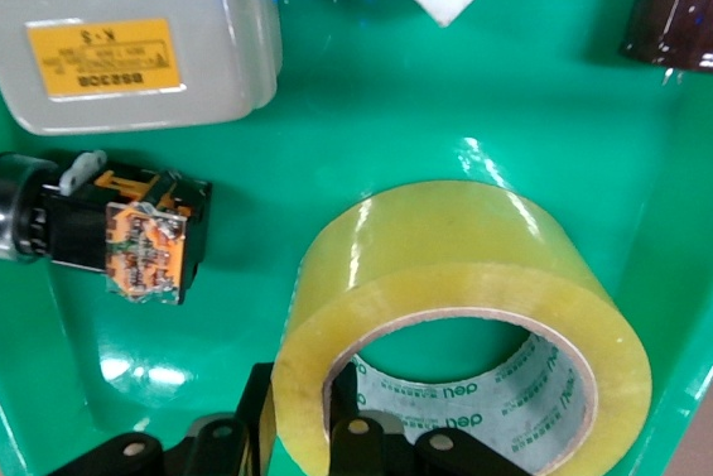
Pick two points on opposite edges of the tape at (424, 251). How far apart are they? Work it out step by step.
Real size ~ 9.6 cm
Edge pixels: (287, 326), (639, 344)
Size in the image = sqrt((639 - 287)**2 + (344 - 326)**2) = 352 px
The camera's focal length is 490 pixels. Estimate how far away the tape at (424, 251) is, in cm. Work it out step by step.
Distance from the camera = focal length * real size / size in the image = 490 * 9.6 / 352 = 13.4 cm
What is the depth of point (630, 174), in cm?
15.8
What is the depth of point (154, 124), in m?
0.109
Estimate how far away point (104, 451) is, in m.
0.109
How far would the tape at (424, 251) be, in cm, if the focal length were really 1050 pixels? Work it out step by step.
Distance from the camera = focal length * real size / size in the image = 1050 * 9.6 / 352 = 28.6 cm
